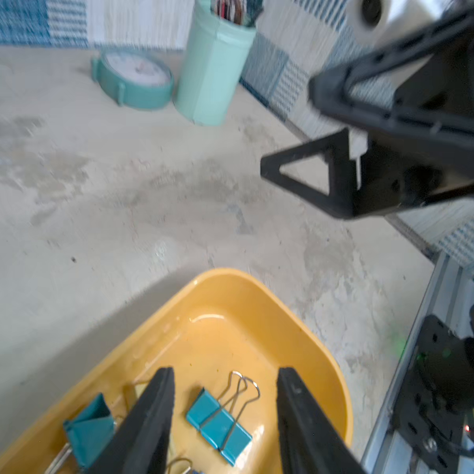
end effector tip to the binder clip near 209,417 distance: 150 millimetres
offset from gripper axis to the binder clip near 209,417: 14 millimetres left / 135 millimetres down
